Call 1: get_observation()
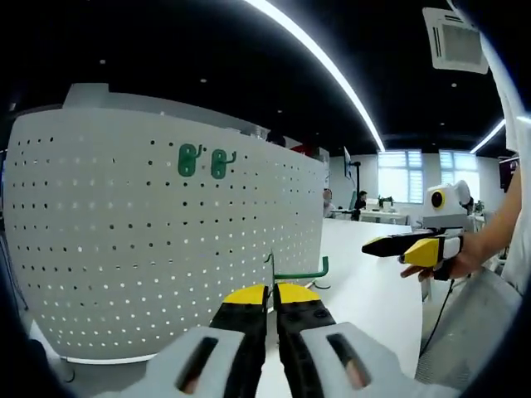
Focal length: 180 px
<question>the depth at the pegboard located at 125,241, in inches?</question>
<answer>6.2</answer>
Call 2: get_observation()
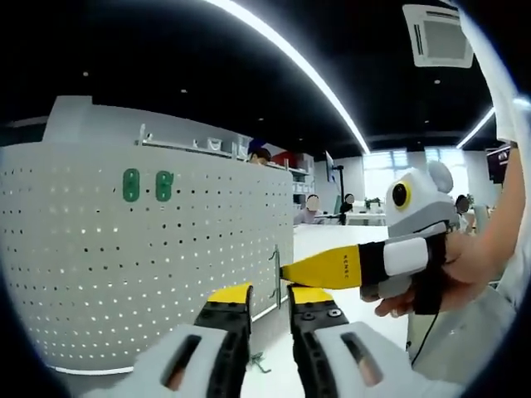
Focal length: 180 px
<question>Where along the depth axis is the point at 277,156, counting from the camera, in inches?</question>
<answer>177.9</answer>
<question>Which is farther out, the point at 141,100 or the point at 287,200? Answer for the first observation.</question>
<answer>point at 141,100</answer>
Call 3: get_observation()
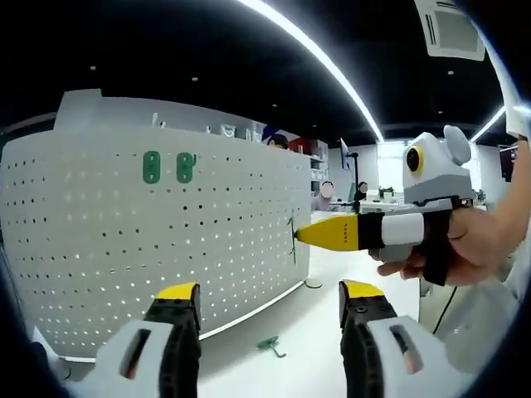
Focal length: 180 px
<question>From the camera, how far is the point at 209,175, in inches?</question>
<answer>10.4</answer>
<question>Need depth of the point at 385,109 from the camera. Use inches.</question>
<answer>114.5</answer>
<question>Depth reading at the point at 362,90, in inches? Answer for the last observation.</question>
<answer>95.3</answer>
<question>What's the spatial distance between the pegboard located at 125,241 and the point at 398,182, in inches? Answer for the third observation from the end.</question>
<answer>241.2</answer>
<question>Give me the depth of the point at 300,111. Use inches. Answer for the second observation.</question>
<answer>118.4</answer>
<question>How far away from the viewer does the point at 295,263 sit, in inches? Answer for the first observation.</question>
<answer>16.4</answer>
